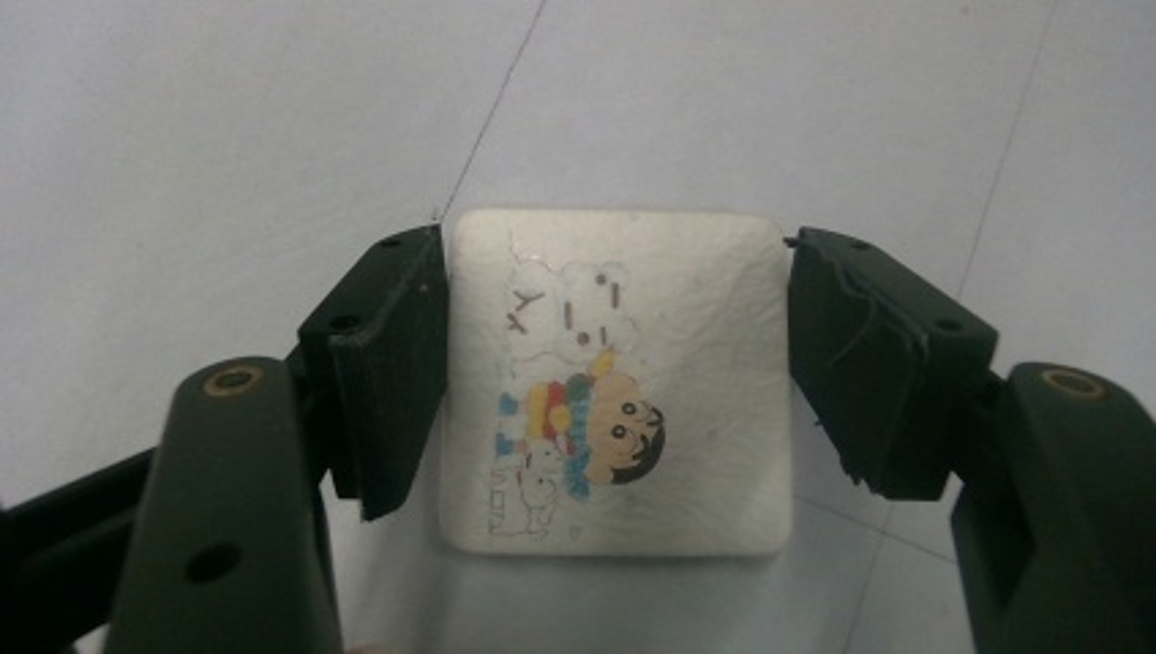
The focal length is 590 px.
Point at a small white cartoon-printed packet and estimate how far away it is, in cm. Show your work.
Position in the image: (614, 440)
Opposite edges: (614, 213), (614, 554)
Span in the image = 554 - 213 = 341 px
True span ≈ 5.1 cm
Distance = focal length × true span / span in the image = 590 × 5.1 / 341 = 8.8 cm
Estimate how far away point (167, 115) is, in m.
0.11
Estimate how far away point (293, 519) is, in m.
0.05
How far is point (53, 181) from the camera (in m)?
0.11
